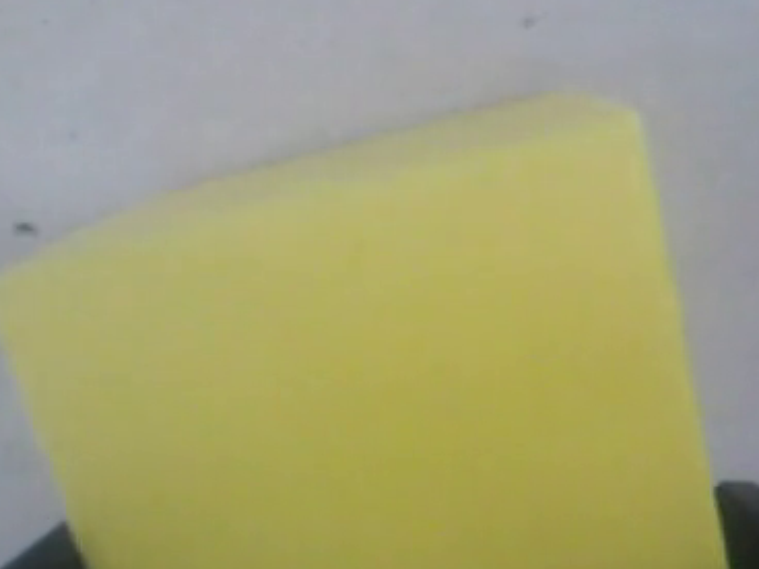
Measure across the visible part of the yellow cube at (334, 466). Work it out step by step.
Real size ≈ 6.3 cm
Edge pixels: (73, 522), (691, 391)
Size in pixels = √((691 − 73)² + (522 − 391)²) = 632 px
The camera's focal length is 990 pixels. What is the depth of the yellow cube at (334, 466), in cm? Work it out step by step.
Distance = focal length × real size ÷ size in pixels = 990 × 6.3 ÷ 632 = 9.9 cm
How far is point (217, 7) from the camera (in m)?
0.144
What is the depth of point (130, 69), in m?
0.147
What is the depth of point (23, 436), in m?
0.162
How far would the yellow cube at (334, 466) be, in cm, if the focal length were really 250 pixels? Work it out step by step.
Distance = focal length × real size ÷ size in pixels = 250 × 6.3 ÷ 632 = 2.5 cm
